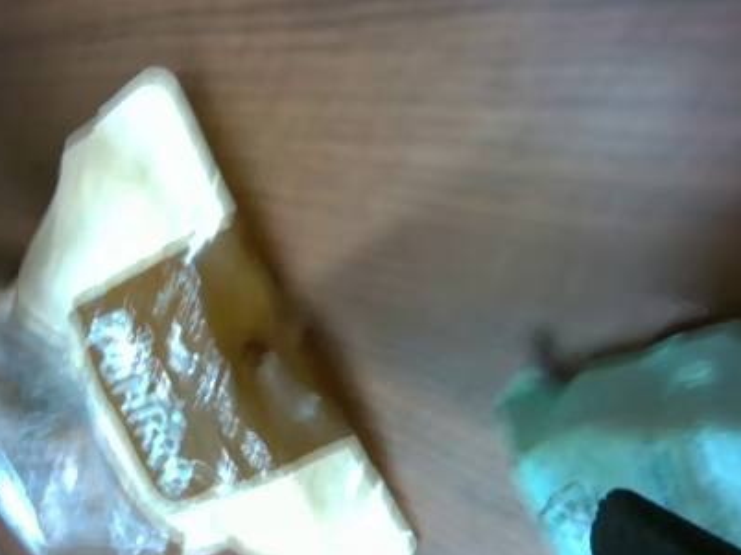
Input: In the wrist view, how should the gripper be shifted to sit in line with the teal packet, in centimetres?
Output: 7.3 centimeters to the right, then 1.0 centimeters up.
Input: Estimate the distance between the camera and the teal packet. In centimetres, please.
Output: 10.0 centimeters.
